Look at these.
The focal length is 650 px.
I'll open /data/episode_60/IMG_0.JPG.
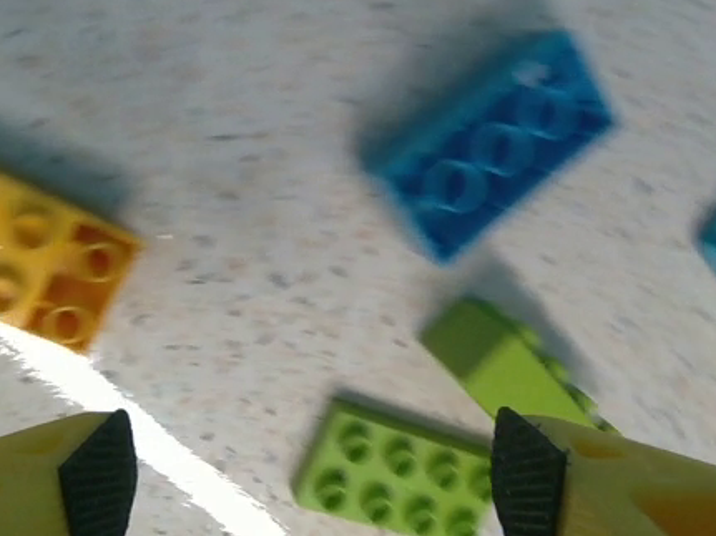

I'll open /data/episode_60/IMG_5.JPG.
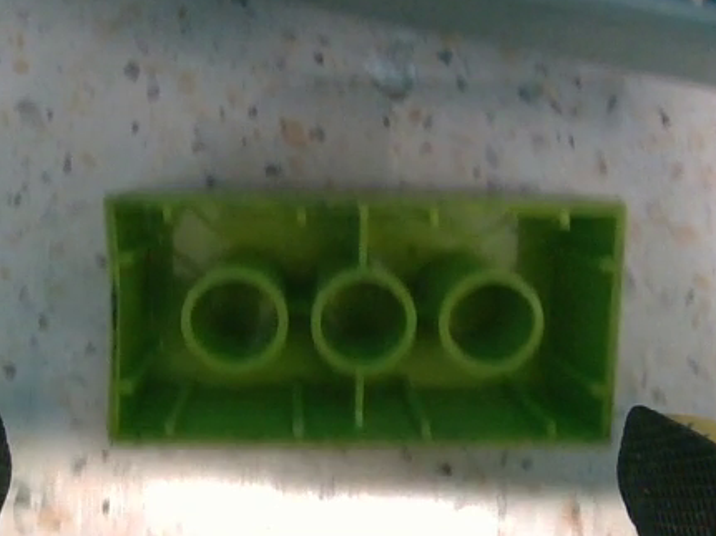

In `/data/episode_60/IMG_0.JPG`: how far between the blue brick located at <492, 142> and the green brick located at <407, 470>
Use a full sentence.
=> The distance of the blue brick located at <492, 142> from the green brick located at <407, 470> is about 10.0 cm.
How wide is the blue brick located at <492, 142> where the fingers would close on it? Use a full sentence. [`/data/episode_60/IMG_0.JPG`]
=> The blue brick located at <492, 142> is approximately 3.7 cm in width.
